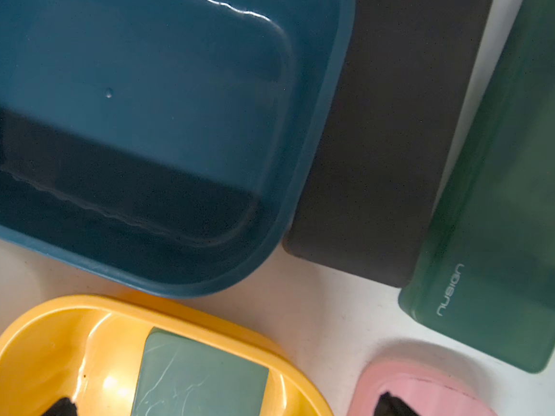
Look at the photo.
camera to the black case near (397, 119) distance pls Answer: About 18.3 centimeters
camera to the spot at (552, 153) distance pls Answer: About 19.2 centimeters
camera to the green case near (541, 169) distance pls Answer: About 19.1 centimeters
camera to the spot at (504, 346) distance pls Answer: About 18.4 centimeters
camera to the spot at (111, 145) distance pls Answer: About 18.6 centimeters
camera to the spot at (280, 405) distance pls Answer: About 19.0 centimeters
